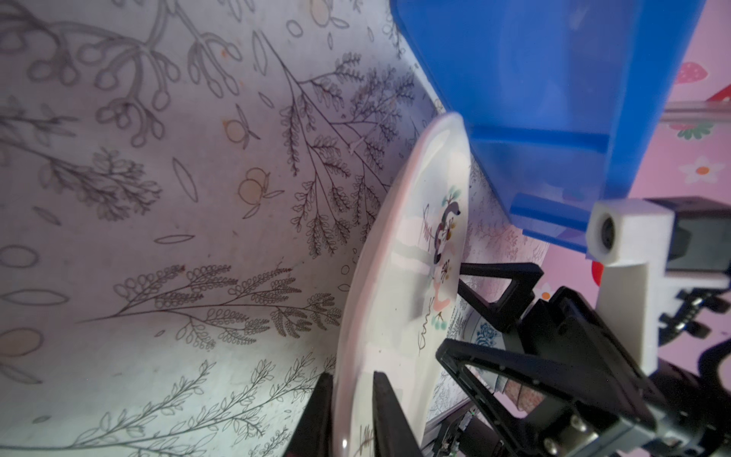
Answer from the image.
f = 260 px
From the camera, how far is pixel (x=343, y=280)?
5.9 in

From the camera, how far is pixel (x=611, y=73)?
3.5 in

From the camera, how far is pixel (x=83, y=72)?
2.5 in

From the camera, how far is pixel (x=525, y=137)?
5.8 in

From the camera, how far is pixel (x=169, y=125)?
3.0 in

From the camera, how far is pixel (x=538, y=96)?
4.7 in

